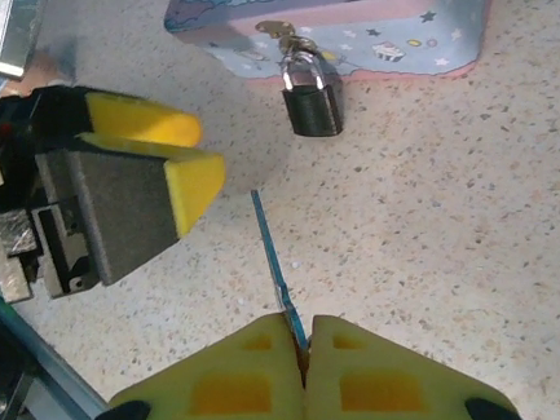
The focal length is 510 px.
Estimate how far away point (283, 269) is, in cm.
28.1
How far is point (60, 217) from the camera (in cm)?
19.2
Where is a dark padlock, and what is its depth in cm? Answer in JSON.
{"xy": [312, 104], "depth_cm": 27.8}
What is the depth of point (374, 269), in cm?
24.9
